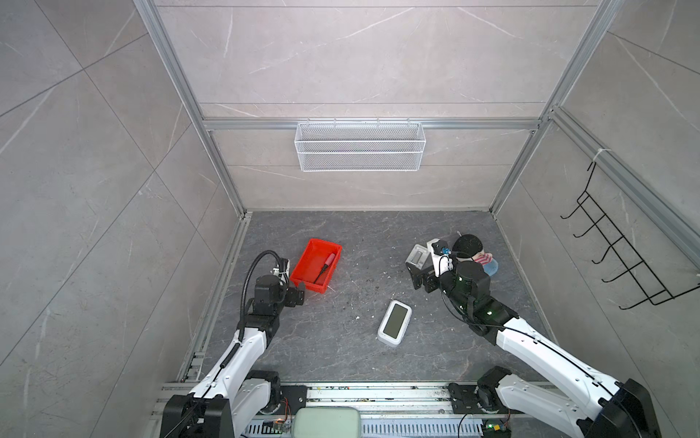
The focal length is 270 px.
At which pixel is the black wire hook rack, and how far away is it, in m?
(655, 292), 0.593 m
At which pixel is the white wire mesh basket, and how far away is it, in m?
(317, 151), 0.959 m
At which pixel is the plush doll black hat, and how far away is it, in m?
(467, 245), 1.000 m
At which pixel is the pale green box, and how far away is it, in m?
(308, 421), 0.696 m
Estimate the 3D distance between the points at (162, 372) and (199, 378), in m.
0.106
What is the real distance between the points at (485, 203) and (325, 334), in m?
0.921
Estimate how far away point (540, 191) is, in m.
0.975
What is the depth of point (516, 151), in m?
1.046
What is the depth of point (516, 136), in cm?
99.5
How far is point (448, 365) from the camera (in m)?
0.812
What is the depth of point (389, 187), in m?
1.187
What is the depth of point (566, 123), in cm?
83.6
